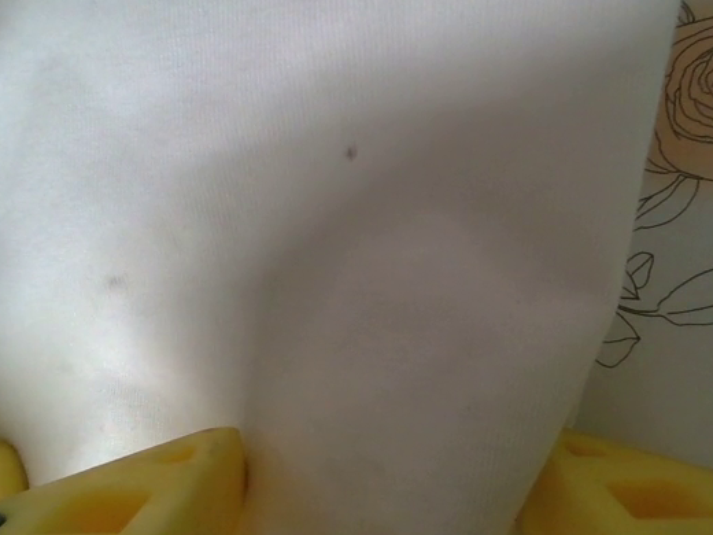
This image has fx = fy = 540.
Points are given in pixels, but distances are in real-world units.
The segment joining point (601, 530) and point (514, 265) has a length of 3.5 centimeters.
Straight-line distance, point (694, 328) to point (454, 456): 4.4 centimeters.
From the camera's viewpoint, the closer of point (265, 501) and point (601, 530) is point (601, 530).
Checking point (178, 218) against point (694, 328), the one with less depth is point (694, 328).
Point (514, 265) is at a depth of 7.7 centimeters.
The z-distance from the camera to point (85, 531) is 7.3 centimeters.
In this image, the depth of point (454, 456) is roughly 7.7 centimeters.
